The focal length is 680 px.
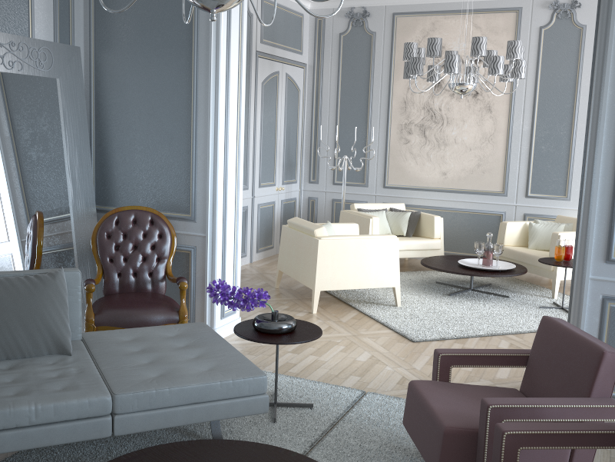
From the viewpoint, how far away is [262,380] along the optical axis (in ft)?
8.61

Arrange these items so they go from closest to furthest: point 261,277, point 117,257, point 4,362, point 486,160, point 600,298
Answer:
point 4,362 → point 600,298 → point 117,257 → point 261,277 → point 486,160

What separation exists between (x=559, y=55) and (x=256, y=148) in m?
3.04

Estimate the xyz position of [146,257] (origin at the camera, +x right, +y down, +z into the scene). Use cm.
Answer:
(-97, 16, 405)

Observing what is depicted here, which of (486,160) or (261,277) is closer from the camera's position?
(261,277)

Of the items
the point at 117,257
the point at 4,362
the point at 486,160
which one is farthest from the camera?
the point at 486,160

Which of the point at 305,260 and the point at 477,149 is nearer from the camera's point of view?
the point at 305,260

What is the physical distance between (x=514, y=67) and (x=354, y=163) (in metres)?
2.44

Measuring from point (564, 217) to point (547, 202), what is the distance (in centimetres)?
41

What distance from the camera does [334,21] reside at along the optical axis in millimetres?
7452

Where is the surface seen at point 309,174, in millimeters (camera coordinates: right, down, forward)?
(16, -640, 7779)

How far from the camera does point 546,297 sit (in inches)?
227

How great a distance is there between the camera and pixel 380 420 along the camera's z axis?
123 inches

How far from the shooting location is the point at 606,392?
7.53 ft

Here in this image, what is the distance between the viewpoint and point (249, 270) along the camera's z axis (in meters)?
6.44

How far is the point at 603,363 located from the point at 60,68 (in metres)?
3.37

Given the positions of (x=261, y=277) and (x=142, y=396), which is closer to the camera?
(x=142, y=396)

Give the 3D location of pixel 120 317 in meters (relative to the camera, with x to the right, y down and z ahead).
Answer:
(-1.01, 0.47, 3.64)

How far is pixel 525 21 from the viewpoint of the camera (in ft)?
22.0

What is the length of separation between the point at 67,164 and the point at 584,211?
2.93 metres

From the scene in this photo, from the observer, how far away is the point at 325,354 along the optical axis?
4065 mm

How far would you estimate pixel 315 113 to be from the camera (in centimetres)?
767

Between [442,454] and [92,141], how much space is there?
3.11m
